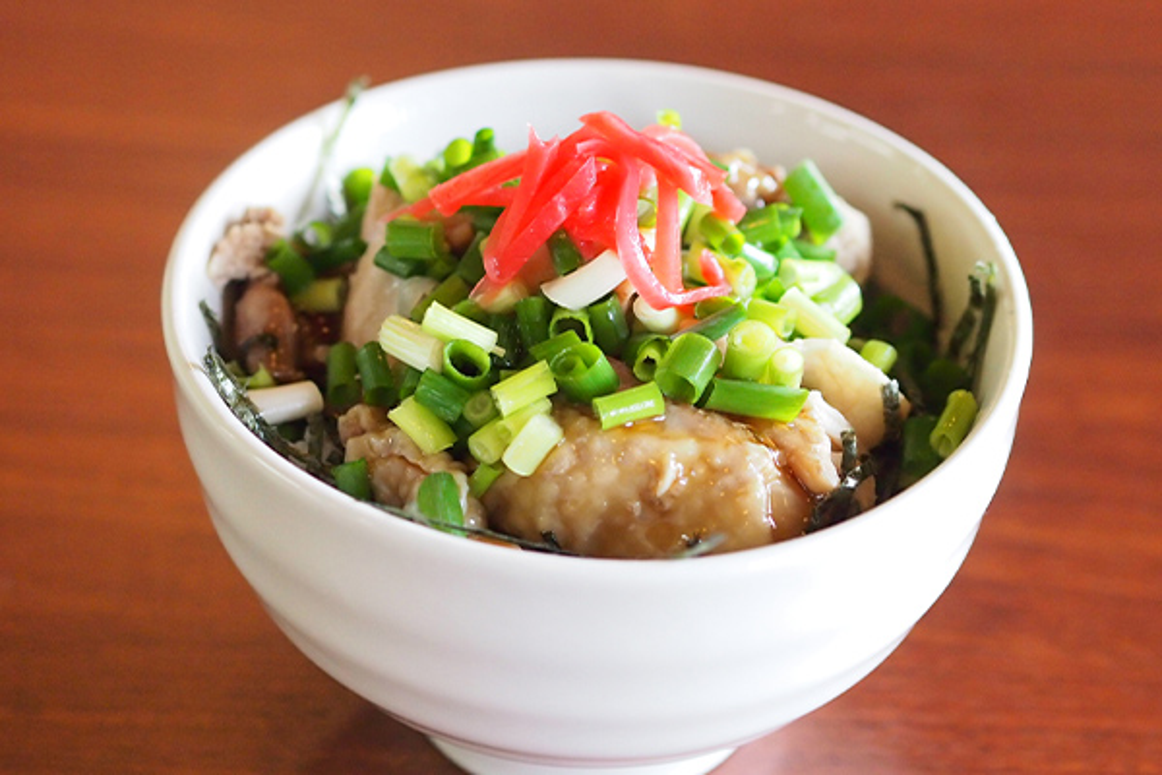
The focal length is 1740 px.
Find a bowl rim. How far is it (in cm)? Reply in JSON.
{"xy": [618, 568], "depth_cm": 24.6}
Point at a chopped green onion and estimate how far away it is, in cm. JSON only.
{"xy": [756, 400], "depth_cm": 29.0}
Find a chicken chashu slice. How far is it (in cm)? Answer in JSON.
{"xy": [663, 485], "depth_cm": 27.8}
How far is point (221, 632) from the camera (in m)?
0.346
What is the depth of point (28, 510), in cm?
37.3
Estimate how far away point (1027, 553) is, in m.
0.383
